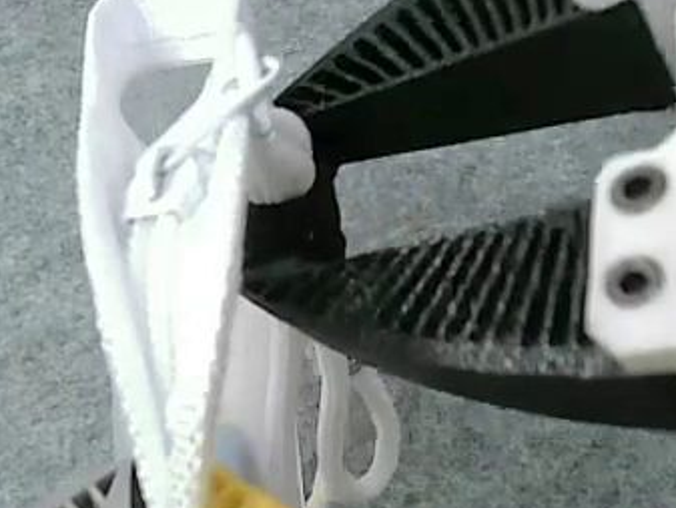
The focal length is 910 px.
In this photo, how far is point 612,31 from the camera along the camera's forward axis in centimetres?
12.2

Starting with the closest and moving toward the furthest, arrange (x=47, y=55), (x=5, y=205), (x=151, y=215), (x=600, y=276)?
(x=600, y=276) → (x=151, y=215) → (x=5, y=205) → (x=47, y=55)

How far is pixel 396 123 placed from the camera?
13.9cm

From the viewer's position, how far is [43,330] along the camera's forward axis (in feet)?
1.086

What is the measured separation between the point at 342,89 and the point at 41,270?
9.24 inches

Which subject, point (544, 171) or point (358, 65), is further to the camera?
point (544, 171)

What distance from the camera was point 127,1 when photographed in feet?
0.468

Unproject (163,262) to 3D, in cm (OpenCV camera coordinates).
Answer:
(-2.3, 0.1, 12.2)

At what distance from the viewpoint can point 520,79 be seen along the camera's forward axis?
130 mm

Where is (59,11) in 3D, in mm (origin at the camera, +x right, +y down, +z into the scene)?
(-127, -111, 414)

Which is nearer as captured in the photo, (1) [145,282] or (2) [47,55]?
(1) [145,282]

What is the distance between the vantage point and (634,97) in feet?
0.420

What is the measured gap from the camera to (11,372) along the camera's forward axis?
1.057 feet

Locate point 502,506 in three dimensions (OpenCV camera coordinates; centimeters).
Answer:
(5.2, 8.1, 29.8)

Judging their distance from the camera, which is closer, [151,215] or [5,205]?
[151,215]

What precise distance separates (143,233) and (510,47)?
5.4 centimetres

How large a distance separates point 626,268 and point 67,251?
0.283m

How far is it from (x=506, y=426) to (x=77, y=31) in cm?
25.3

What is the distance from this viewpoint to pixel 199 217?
12.1 cm

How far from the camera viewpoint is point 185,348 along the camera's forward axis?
0.118 meters

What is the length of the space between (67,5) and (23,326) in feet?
0.539

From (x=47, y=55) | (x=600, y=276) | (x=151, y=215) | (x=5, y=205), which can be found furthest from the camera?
(x=47, y=55)

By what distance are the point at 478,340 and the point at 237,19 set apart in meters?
0.063
